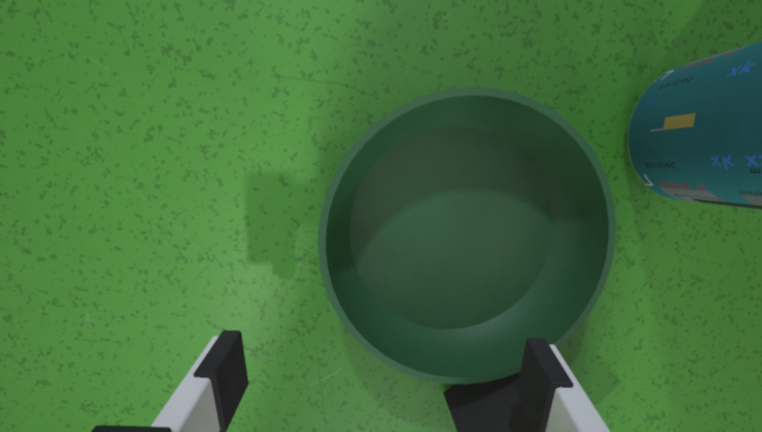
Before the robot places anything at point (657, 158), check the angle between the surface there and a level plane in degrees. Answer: 90
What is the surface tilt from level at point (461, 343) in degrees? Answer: 61
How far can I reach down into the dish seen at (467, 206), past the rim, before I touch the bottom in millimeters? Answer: 28
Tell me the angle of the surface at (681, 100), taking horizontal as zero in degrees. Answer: 90
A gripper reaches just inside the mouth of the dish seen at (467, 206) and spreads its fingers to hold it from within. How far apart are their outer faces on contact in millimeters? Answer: 120
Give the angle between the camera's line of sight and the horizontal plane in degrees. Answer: 81
